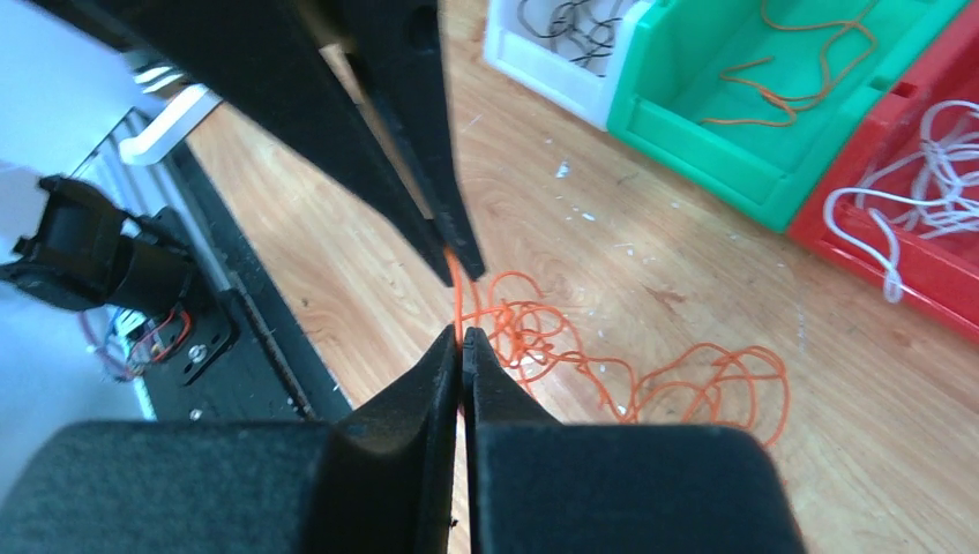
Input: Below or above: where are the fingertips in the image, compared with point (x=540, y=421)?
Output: above
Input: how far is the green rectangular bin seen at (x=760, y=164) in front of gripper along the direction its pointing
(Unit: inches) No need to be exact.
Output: approximately 5 inches
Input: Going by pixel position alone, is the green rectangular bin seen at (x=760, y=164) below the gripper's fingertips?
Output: no
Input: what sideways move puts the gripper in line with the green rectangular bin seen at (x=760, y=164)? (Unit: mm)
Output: right: 146 millimeters
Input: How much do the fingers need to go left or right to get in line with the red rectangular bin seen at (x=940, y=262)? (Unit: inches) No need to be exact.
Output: right: 8 inches
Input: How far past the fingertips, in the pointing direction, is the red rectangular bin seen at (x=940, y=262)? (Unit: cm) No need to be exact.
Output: approximately 6 centimeters
